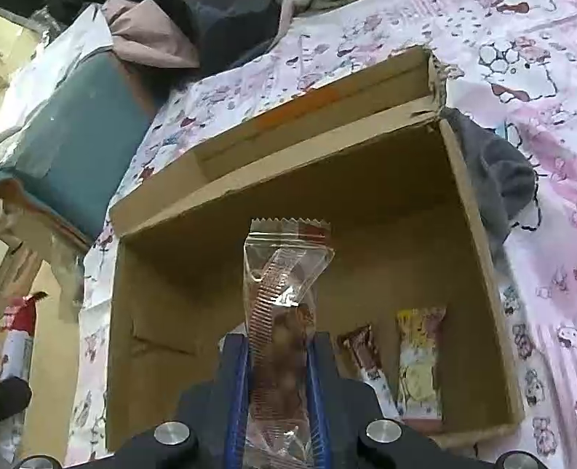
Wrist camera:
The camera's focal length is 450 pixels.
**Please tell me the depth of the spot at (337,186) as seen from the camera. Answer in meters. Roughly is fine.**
0.31 m

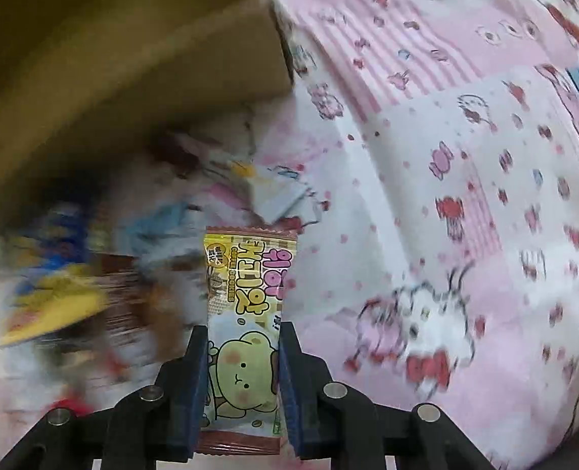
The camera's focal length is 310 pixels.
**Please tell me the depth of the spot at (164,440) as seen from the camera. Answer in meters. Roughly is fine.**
0.05 m

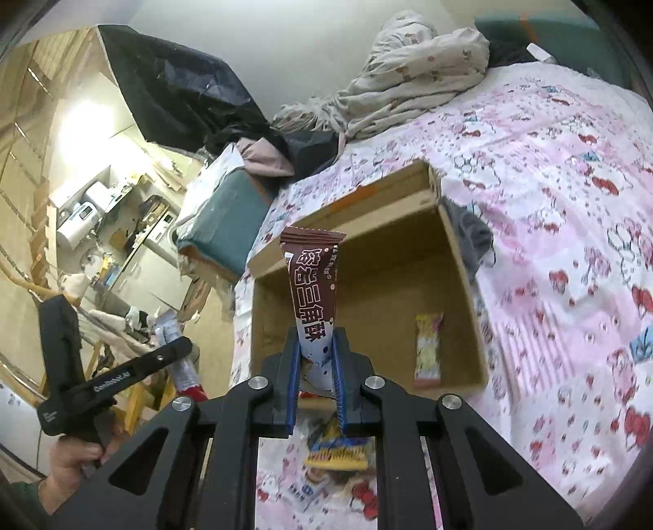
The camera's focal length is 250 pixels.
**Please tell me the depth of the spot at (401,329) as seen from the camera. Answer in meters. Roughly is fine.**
0.31 m

